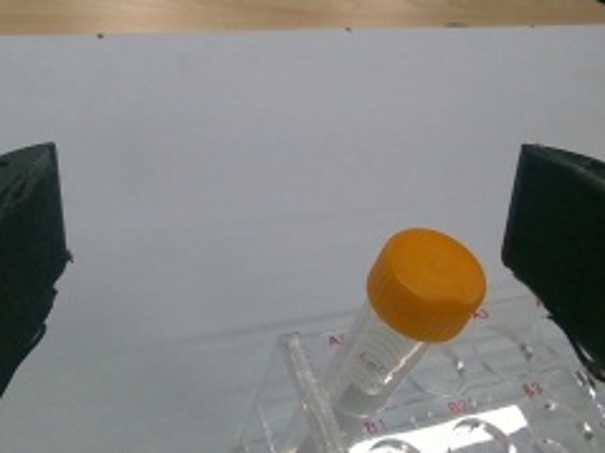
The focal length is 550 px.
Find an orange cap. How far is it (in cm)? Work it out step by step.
Position in the image: (426, 274)
Edge pixels: (395, 330), (454, 241)
Apparent size = √((454 − 395)² + (330 − 241)²) = 107 px
Physical size ≈ 2.2 cm
Distance from the camera = focal length × physical size ÷ apparent size = 550 × 2.2 ÷ 107 = 11.3 cm
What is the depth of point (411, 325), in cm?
10.6
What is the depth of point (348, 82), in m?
0.389
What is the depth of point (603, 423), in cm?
14.7
